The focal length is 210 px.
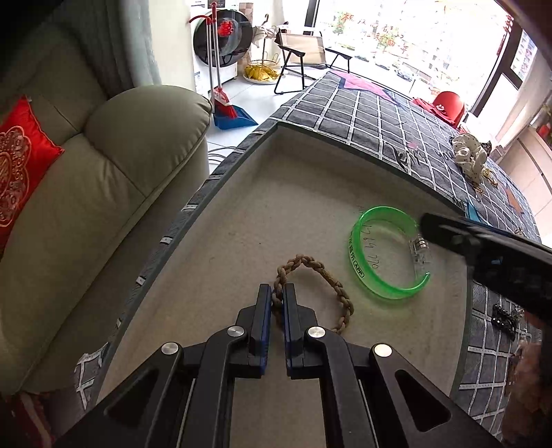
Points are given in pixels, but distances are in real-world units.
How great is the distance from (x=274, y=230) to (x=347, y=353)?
0.357 ft

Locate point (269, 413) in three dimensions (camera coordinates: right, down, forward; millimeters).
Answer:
(-5, 109, 97)

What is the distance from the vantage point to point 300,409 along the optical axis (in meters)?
0.10

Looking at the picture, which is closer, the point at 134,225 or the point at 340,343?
the point at 340,343

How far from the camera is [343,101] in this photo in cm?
30.0

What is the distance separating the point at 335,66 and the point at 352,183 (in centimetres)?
174.4

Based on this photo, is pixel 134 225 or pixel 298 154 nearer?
pixel 298 154

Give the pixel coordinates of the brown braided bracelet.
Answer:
(312, 291)

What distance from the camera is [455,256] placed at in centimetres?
15.1

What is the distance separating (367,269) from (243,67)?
2.12 metres

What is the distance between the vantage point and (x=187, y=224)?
0.406 feet

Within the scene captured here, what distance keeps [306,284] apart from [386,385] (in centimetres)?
9.5

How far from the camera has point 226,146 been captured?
104.2 centimetres

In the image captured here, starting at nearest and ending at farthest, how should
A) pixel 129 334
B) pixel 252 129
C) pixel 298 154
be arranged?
pixel 129 334
pixel 298 154
pixel 252 129

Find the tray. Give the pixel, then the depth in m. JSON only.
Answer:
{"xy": [242, 214], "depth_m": 0.163}

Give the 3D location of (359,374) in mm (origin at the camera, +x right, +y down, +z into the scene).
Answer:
(29, 50, 61)

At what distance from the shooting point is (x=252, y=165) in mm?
166

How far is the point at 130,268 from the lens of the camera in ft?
1.23

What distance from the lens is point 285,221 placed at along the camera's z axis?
6.42 inches

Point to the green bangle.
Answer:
(385, 255)
